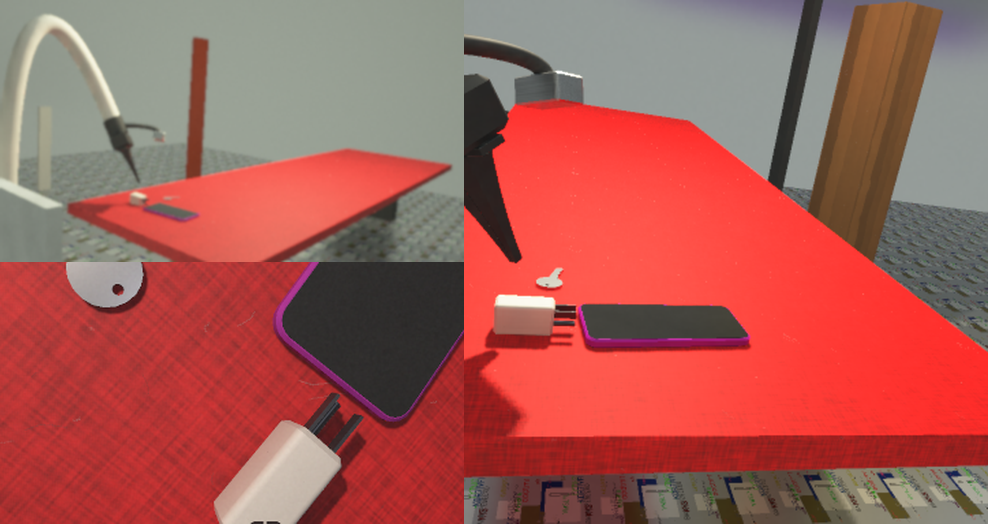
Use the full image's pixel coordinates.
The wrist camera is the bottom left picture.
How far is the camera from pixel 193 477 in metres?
0.175

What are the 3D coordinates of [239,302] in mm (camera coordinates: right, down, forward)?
(3, -35, 174)

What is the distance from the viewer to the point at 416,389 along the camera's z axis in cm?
17.9

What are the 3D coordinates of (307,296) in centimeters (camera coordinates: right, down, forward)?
(2.9, -3.7, 16.9)

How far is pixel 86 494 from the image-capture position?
170 mm

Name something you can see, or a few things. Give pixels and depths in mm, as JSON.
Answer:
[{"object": "plug", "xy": [283, 475], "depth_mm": 153}, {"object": "phone", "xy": [408, 276], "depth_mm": 175}]

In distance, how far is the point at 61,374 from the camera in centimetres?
16.6

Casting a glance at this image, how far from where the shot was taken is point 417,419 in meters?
0.189

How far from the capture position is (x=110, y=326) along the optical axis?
0.548 feet

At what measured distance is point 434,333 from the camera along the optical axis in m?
0.179

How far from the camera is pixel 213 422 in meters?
0.175
